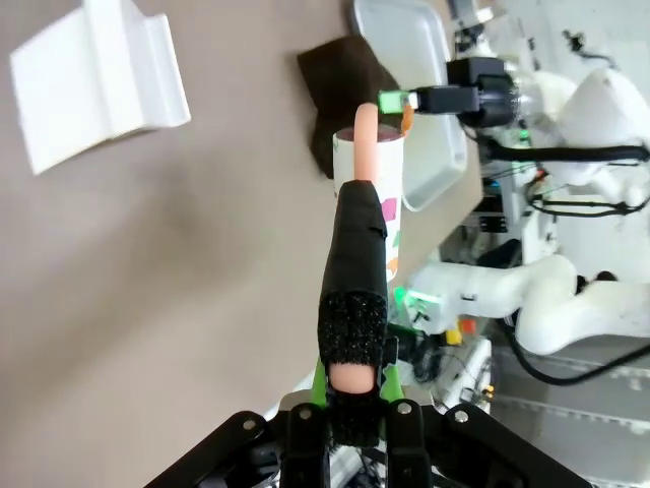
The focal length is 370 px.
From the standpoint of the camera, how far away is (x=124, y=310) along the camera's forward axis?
0.283 m

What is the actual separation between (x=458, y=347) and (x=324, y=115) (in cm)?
94.3

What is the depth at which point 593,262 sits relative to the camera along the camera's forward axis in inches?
113.56

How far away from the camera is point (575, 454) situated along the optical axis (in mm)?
2138

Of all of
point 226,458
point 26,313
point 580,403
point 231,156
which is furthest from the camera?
point 580,403

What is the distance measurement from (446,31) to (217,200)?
684 millimetres

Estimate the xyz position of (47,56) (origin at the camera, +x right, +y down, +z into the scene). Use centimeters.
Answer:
(-20.0, -13.9, 18.4)

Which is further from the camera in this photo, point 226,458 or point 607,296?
point 607,296

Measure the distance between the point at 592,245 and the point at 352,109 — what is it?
137.33 inches

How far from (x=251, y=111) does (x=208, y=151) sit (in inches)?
2.75

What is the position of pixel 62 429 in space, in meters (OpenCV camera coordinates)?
(-0.228, 0.156, 0.234)

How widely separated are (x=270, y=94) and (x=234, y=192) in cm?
12.1

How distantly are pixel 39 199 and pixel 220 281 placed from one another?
19.1cm

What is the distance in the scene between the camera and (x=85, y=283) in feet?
0.840

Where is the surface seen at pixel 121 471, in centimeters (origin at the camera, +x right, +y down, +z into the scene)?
(-19.8, 21.5, 27.3)

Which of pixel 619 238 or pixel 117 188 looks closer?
pixel 117 188

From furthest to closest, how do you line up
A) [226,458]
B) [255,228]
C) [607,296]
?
[607,296]
[255,228]
[226,458]

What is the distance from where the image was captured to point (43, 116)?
19.9 centimetres

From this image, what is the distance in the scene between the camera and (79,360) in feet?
0.824

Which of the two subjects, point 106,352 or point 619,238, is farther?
point 619,238

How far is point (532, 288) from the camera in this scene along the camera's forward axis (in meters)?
0.727

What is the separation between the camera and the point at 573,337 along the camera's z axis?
618 millimetres

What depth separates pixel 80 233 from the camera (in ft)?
0.822
